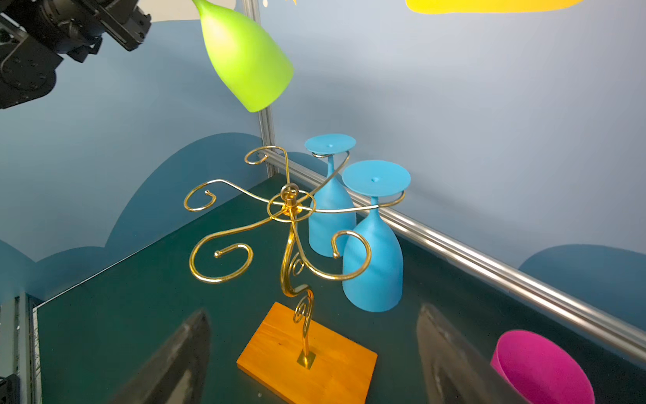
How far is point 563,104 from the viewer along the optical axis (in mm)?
395

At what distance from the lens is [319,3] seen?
1.917 ft

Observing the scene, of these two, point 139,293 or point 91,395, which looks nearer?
point 91,395

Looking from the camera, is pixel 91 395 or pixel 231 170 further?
pixel 231 170

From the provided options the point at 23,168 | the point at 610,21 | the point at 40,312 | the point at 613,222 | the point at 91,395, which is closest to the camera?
the point at 610,21

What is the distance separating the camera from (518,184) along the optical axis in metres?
0.488

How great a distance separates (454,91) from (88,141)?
0.815 meters

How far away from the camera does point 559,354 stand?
343 millimetres

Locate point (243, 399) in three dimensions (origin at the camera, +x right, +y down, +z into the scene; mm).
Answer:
(-130, 295, 452)

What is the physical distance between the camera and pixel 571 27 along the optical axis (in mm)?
350

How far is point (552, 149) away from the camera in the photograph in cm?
43.1

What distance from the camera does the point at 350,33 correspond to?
567mm

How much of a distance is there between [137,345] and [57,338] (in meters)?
0.179

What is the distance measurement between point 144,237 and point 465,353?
0.904m

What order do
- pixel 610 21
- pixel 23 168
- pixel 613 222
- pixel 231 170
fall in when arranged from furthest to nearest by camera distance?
pixel 231 170 → pixel 23 168 → pixel 613 222 → pixel 610 21

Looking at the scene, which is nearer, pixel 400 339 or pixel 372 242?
pixel 372 242

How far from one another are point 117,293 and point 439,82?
2.688 feet

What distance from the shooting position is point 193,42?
66.1cm

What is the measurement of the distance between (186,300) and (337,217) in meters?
0.416

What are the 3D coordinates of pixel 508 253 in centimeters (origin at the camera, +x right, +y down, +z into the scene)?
(36.9, 9.2, 56.1)

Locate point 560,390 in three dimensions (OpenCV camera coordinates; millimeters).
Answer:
(274, 202, 346)

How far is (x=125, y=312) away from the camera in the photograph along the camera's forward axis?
1.866 ft

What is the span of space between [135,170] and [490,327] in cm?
89.0
